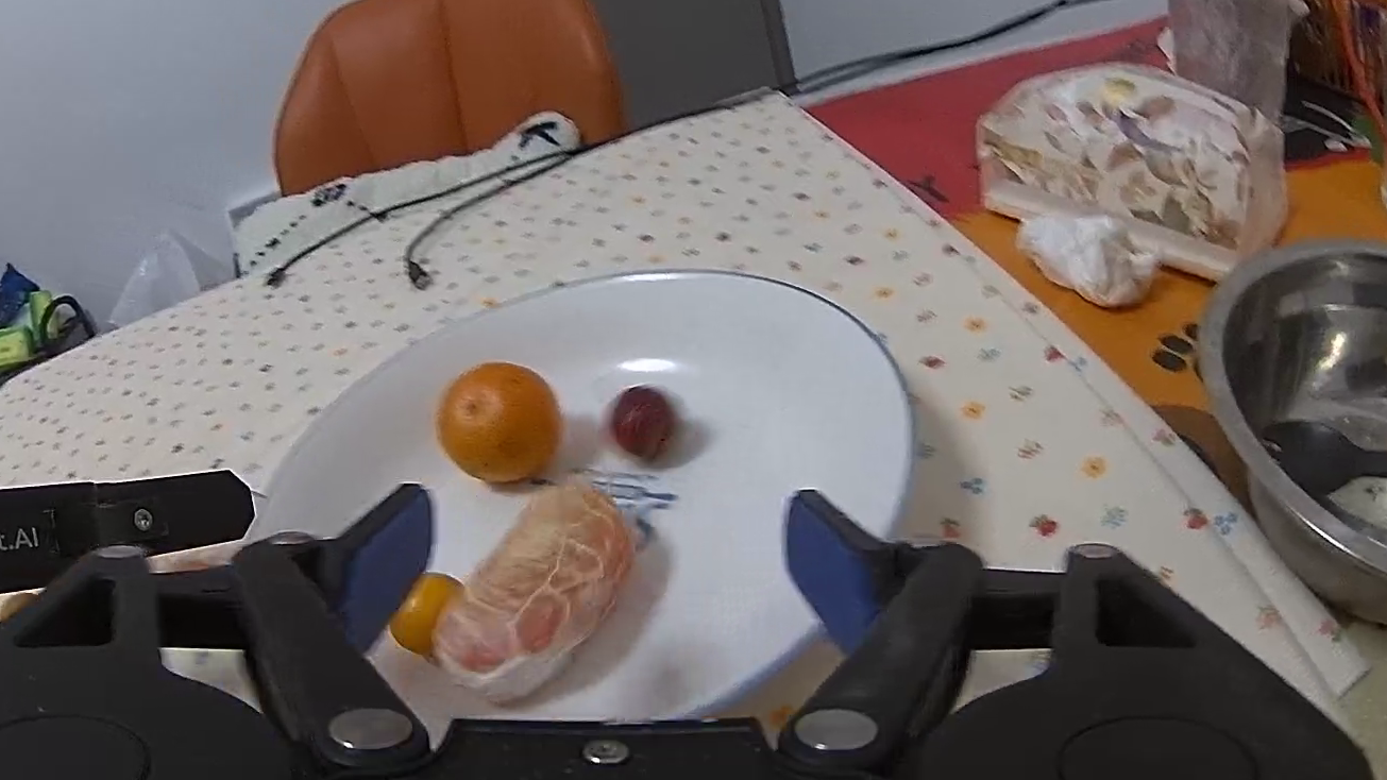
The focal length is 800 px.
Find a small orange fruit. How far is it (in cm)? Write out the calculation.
Pixel: (496, 422)
Opposite edges: (456, 378), (544, 466)
Span in pixels = √((544 - 456)² + (466 - 378)²) = 124 px
True span ≈ 4.3 cm
Distance = focal length · true span / span in pixels = 800 · 4.3 / 124 = 27.7 cm
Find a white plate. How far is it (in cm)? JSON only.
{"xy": [785, 393], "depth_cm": 25.5}
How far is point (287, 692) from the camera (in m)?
0.061
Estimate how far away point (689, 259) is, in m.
0.396
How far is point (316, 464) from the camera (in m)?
0.267
